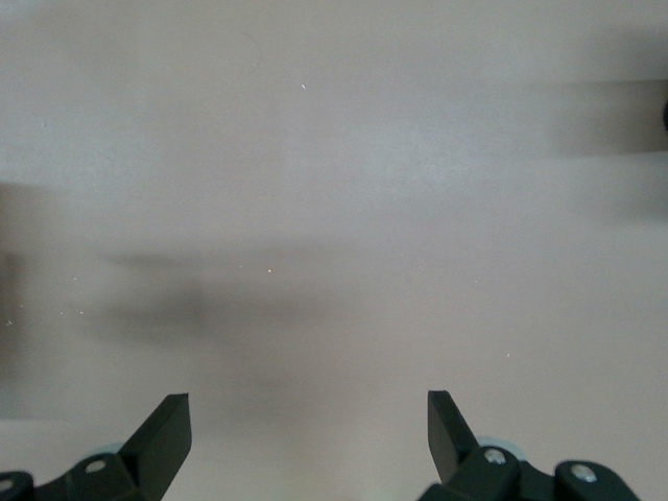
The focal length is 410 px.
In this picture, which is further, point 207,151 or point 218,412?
point 218,412

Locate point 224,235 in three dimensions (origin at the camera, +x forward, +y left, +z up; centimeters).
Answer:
(61.3, 16.9, 2.5)

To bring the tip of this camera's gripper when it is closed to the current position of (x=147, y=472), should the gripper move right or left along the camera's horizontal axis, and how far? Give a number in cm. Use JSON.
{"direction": "left", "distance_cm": 4.5}

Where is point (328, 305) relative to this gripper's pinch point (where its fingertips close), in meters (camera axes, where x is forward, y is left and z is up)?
(0.457, 0.002, -0.022)

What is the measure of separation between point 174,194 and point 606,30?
65.3 centimetres

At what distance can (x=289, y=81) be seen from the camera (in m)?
0.577

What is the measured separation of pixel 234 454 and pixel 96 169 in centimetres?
50.3

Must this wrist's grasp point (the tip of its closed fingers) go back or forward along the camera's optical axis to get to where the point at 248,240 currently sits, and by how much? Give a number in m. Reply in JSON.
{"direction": "forward", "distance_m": 0.448}

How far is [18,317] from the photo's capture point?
0.645 metres

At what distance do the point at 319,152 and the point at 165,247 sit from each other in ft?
0.911

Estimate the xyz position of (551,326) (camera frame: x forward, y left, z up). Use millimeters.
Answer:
(610, -327, -113)

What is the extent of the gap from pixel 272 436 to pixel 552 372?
45.5 cm

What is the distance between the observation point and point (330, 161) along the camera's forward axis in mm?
590

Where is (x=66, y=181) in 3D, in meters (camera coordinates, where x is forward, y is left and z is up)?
(0.611, 0.413, 0.109)

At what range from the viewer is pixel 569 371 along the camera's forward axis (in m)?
0.619

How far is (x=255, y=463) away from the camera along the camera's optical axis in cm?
66.5

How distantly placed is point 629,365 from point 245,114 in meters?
0.693

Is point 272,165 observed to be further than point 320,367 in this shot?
No

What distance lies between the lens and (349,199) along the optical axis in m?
0.597

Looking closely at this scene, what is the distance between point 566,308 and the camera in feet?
1.985

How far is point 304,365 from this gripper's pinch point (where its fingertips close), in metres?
0.489

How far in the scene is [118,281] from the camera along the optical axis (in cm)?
63.0

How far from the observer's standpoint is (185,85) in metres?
0.584

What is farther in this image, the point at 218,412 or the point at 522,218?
the point at 218,412

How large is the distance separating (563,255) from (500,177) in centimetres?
14.9
